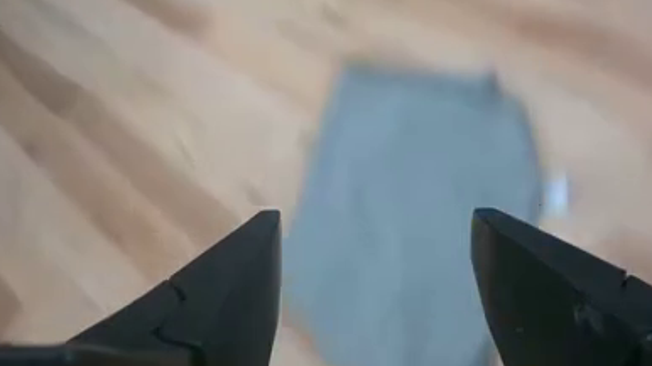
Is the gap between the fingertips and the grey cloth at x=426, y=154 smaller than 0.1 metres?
Nope
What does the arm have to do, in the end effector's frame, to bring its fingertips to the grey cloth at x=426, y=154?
Right: 0.057 metres; down: 0.087 metres; forward: 0.246 metres
